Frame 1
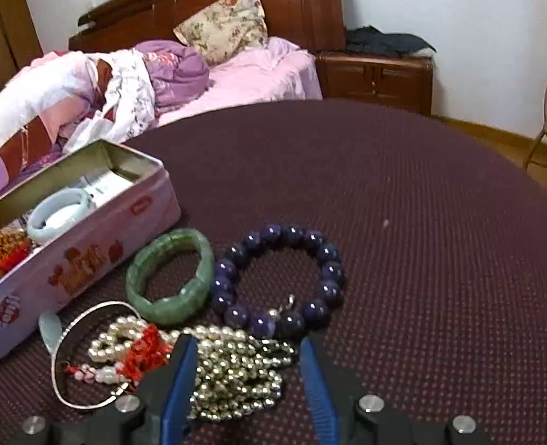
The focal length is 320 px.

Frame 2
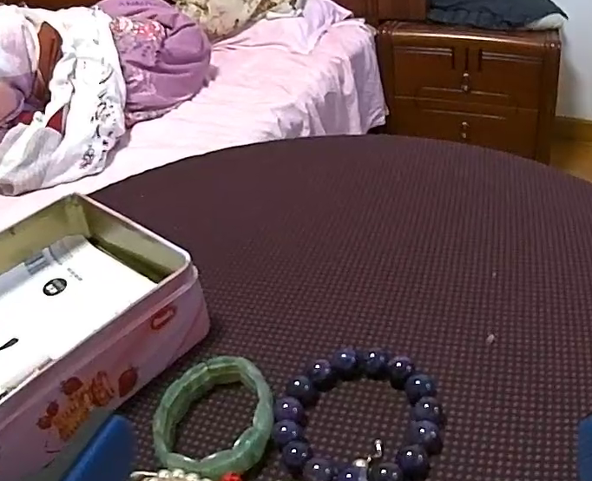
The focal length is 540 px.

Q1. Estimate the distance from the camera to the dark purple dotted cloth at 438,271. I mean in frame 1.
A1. 0.175 metres

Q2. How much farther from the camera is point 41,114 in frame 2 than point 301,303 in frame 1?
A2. 0.696 metres

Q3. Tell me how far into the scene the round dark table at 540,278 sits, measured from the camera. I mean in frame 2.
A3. 0.293 metres

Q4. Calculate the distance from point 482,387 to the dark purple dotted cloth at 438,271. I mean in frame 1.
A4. 0.076 metres

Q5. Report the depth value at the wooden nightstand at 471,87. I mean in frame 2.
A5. 1.427 metres

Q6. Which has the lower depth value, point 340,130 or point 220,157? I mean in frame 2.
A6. point 220,157

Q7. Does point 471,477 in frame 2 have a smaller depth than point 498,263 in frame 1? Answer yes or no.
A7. no

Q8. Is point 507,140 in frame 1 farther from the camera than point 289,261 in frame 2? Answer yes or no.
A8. yes

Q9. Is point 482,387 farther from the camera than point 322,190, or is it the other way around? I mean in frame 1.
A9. point 322,190

